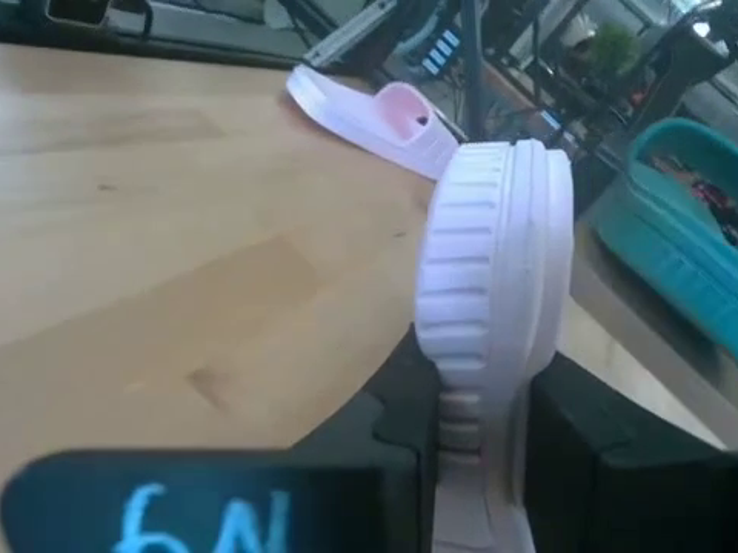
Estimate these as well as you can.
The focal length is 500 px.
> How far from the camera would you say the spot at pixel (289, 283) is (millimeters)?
Somewhere near 313 mm.
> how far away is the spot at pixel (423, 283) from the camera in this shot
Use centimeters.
Estimated at 9.0 cm.
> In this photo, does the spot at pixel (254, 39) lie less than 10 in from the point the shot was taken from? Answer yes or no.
no
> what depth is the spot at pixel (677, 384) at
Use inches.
Roughly 6.9 in.
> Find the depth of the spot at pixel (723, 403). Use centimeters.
I'd estimate 16.9 cm.
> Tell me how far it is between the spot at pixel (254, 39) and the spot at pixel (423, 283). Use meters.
Best guess: 0.552 m.
